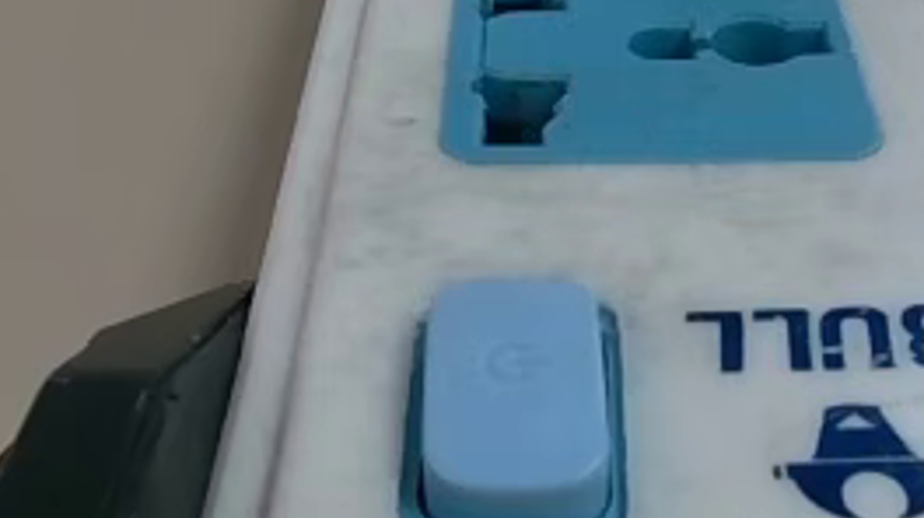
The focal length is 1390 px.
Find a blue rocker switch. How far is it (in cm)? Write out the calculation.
Location: (516, 411)
Edges: (421, 409), (610, 409)
Apparent size = 610 − 421 = 189 px
Physical size ≈ 1.1 cm
Distance from the camera = focal length × physical size / apparent size = 1390 × 1.1 / 189 = 8.1 cm
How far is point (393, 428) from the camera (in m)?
0.083
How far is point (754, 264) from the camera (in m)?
0.095
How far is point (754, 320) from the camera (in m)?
0.090
